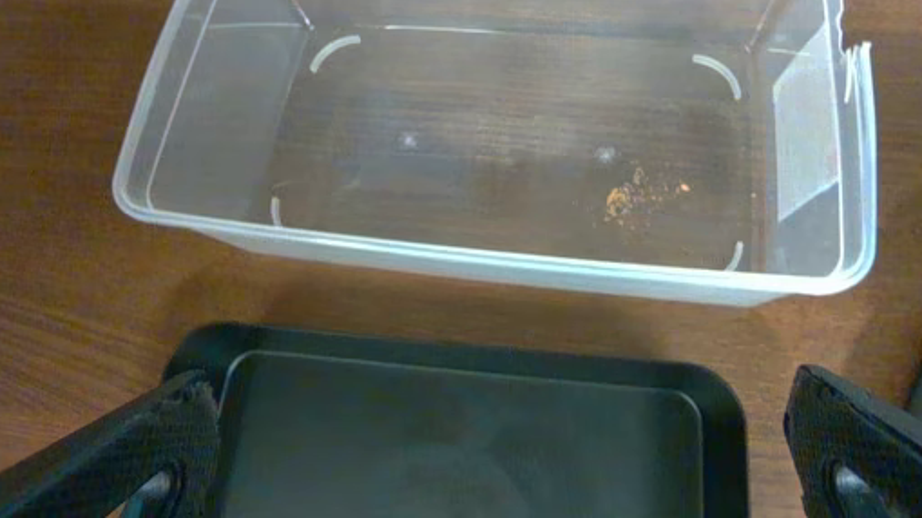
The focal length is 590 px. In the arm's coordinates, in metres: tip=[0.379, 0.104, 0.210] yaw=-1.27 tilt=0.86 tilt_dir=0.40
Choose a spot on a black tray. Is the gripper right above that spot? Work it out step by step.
Black tray: at (379, 426)
Spot straight below the gripper: (552, 429)
Error right in the image ≈ -0.088 m
Error up in the image ≈ 0.001 m
Image right, in the arm's axes = (cos(yaw), sin(yaw)) = (cos(-1.27), sin(-1.27)) = (0.296, -0.955)
Image up, in the arm's axes = (-sin(yaw), cos(yaw)) = (0.955, 0.296)
Move = error right × image right + error up × image up = -0.088 × (0.296, -0.955) + 0.001 × (0.955, 0.296) = (-0.025, 0.084) m
Target = tip + move = (0.379, 0.104) + (-0.025, 0.084) = (0.354, 0.188) m
Distance to move = √((-0.025)² + 0.084²) = 0.088 m
Lined up (within 0.02 m)? 0.088 ≥ 0.02, so no
